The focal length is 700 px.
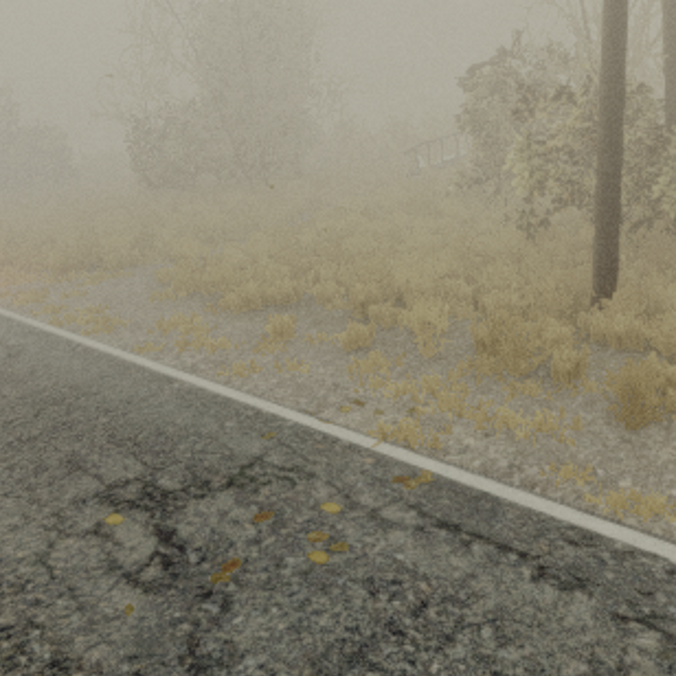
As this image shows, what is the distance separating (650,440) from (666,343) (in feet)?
5.97

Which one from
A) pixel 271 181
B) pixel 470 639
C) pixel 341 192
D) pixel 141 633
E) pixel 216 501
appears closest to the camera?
pixel 470 639

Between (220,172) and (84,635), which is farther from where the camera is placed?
(220,172)

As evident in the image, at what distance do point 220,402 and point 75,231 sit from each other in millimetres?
13008

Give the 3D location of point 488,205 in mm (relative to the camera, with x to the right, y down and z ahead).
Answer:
(3366, -3021, 15881)

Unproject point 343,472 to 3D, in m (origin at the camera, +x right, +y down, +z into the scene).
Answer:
(0.03, 1.05, 5.54)

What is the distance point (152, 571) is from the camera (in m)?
4.54

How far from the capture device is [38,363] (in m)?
8.97

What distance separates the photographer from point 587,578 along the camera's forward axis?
4.12 metres

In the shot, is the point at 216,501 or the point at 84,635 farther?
the point at 216,501

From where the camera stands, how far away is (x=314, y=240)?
1369 cm

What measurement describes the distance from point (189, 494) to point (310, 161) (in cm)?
2514

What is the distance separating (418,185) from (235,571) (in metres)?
14.9

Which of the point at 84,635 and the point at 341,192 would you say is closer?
the point at 84,635

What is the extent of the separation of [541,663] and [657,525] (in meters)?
1.64

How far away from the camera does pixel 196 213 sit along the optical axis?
19.1m

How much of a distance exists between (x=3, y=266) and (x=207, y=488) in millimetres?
13520

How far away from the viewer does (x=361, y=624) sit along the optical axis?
392cm

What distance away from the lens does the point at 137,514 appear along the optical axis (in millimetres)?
5222

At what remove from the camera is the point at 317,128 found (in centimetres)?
2297

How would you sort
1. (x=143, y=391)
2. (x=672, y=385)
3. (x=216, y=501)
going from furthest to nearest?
(x=143, y=391), (x=672, y=385), (x=216, y=501)

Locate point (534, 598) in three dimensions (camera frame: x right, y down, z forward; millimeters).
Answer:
(1083, 1439, 3996)

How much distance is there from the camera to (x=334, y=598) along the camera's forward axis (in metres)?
4.14
